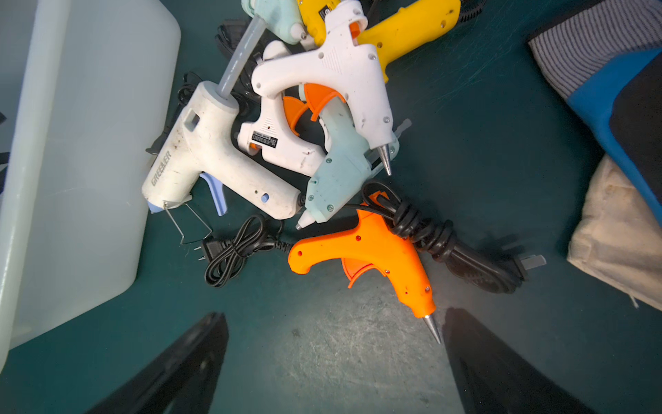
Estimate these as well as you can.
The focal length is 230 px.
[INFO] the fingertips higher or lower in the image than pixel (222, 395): higher
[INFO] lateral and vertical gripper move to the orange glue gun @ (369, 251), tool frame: 1.3 inches right; 1.8 inches down
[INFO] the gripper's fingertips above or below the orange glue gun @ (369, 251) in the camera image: below
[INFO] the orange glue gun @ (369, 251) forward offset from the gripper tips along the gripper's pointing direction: 4.0 inches
